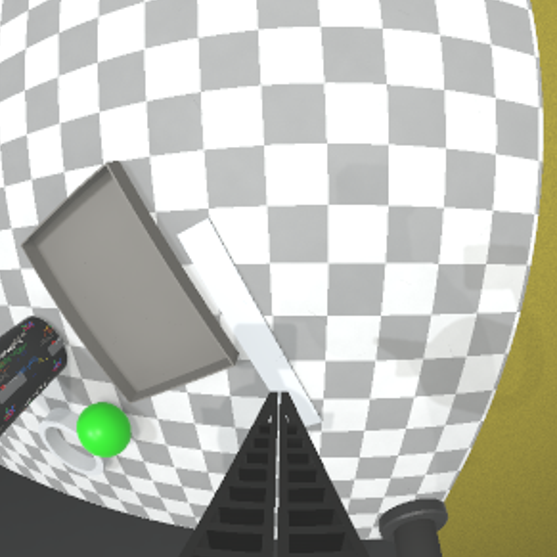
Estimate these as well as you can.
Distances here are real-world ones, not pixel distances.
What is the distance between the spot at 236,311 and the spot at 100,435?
176 mm
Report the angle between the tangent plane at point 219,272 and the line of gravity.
90 degrees
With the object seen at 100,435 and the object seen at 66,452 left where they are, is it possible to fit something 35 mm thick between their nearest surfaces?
nope
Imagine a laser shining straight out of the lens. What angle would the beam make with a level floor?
69 degrees
